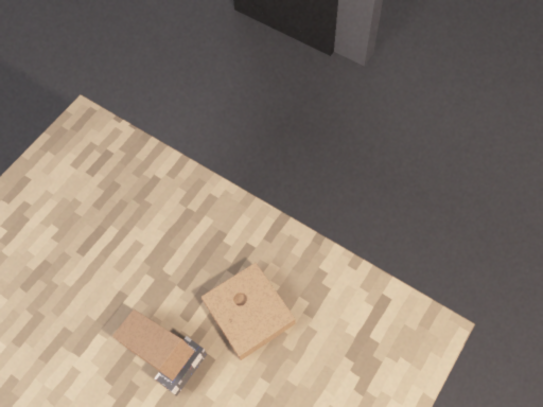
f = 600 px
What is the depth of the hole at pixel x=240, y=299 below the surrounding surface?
11 mm.
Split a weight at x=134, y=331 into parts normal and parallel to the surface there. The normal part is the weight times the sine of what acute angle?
63°.
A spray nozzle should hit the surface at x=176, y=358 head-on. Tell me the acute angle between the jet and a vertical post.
63°.
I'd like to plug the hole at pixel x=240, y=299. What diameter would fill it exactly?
24 mm.
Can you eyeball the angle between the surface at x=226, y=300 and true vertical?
90°.
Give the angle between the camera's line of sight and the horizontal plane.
63°.
